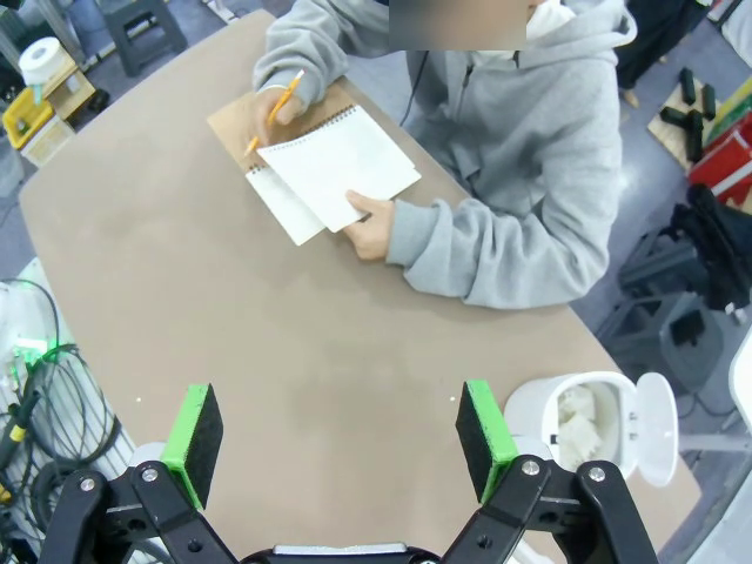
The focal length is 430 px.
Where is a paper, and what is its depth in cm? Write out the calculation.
Pixel: (301, 223)
Endpoints: (271, 212), (294, 193)
Span in pixels = √((294 - 271)² + (212 - 193)²) = 30 px
True span ≈ 4.2 cm
Depth = focal length · true span / span in pixels = 430 · 4.2 / 30 = 60.2 cm
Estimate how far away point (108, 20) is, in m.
1.323
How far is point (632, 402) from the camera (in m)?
0.410
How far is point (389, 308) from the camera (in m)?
0.560
